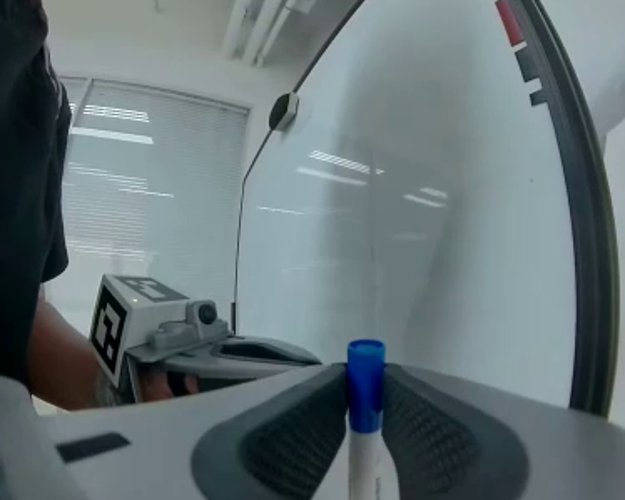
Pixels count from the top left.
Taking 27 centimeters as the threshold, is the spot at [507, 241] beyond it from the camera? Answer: no
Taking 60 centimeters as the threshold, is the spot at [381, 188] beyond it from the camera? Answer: no
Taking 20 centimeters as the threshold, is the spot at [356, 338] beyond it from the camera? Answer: yes
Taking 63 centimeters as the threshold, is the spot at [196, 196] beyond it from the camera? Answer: yes
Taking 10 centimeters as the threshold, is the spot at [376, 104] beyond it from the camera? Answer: yes
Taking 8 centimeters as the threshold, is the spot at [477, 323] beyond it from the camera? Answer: yes
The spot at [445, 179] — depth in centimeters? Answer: 16.3 centimeters
